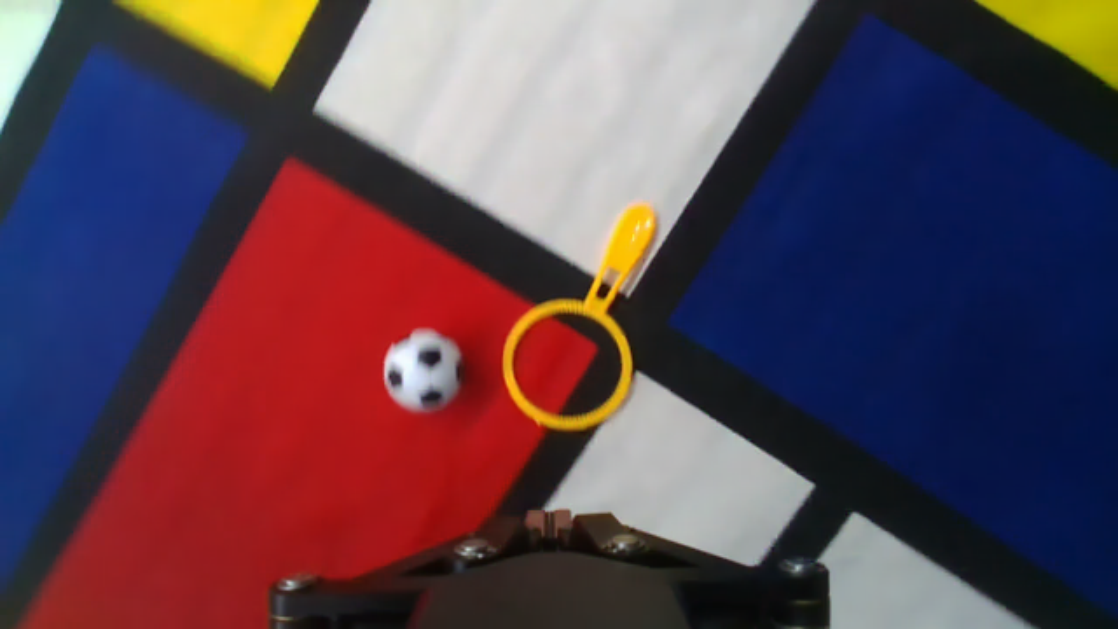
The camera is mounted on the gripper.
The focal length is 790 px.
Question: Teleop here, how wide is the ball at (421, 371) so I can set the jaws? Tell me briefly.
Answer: 33 mm wide.

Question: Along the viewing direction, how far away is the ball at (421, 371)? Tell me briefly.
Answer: Looks like 340 mm.

